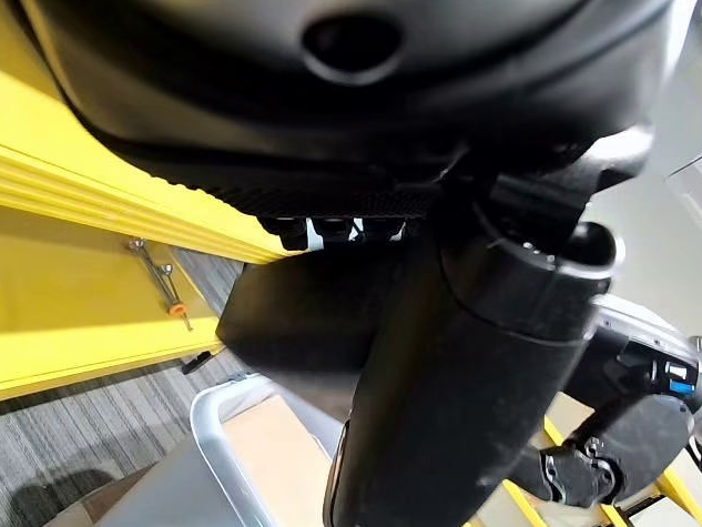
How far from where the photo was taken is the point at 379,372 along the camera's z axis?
0.08m

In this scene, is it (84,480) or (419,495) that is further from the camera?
(84,480)

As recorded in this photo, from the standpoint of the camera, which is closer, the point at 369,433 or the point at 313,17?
the point at 313,17

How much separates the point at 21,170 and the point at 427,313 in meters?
0.34

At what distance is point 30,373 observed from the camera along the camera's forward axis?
0.55 m

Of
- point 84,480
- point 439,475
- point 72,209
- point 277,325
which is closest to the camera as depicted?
point 439,475

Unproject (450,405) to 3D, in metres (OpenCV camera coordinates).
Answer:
(0.021, 0.030, 0.068)

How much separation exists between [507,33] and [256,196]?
55 mm

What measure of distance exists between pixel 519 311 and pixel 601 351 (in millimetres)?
188

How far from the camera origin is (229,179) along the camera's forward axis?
6.3cm

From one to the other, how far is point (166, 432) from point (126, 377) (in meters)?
0.18

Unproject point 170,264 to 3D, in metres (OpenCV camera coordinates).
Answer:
(-0.567, 0.007, 1.078)

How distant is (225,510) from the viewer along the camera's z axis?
39.3 centimetres

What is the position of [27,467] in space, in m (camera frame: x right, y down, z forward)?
(-0.613, 0.386, 0.625)

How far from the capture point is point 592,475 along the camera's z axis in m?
0.17

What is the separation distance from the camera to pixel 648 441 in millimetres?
174

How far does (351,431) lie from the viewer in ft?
0.30

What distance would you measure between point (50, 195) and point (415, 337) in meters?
0.36

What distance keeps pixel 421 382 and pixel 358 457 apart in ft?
0.11

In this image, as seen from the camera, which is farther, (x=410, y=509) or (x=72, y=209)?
(x=72, y=209)

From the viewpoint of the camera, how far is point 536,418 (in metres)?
0.07

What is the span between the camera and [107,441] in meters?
0.78

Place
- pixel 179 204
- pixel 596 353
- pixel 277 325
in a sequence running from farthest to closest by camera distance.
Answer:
pixel 179 204, pixel 596 353, pixel 277 325
